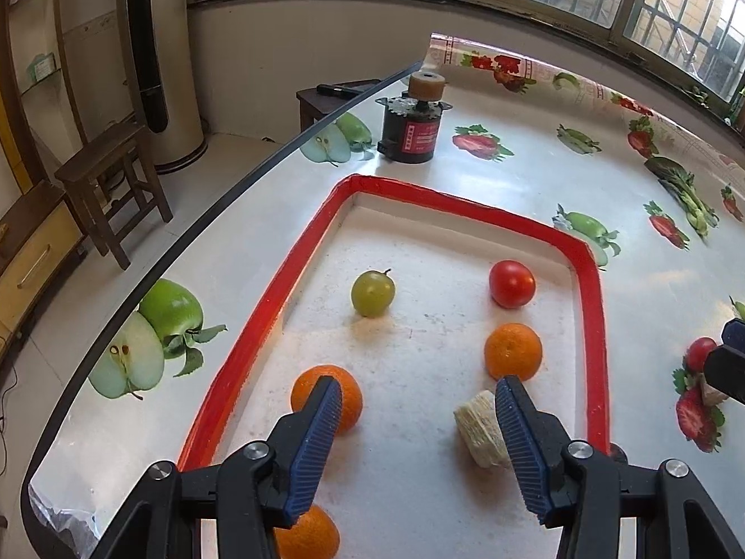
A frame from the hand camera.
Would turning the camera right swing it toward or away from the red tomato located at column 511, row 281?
toward
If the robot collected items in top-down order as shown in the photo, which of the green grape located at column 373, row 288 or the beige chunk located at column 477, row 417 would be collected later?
the beige chunk
